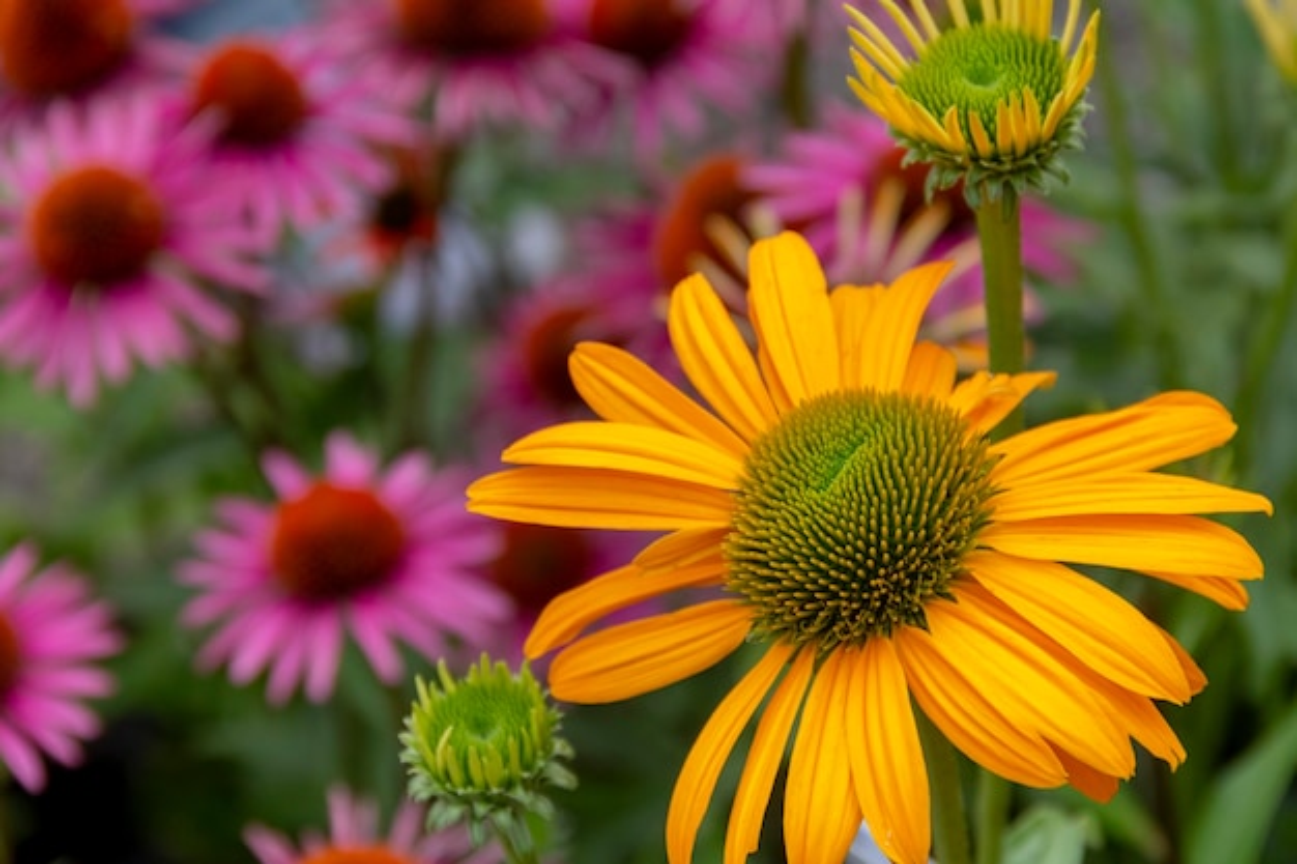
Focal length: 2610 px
how wide is the spiky flower disc at 485,751, more than 0.048 m?
=> no
How far off is the pink coneflower at 342,570 from the yellow petal at 1130,543 (m)?
=> 0.277
Quick check: width of the green stem at 1003,291 (m)?
=> 0.005
